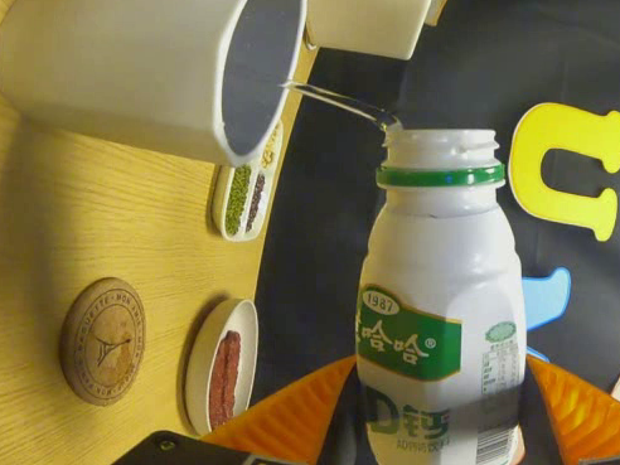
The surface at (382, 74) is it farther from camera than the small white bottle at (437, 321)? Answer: yes
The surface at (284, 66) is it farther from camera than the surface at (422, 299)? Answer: yes
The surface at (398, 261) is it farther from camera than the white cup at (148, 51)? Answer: yes
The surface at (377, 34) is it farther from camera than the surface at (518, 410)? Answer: yes
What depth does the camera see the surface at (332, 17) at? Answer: 17.8 inches
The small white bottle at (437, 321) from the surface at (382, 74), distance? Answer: 30.6 inches
